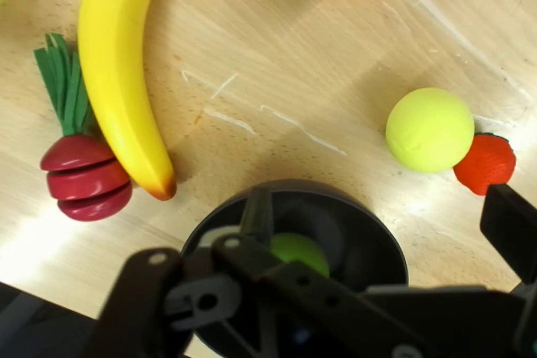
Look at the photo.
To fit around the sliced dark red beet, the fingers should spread 21 millimetres.
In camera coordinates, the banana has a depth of 252 millimetres.
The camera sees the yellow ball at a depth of 255 millimetres.
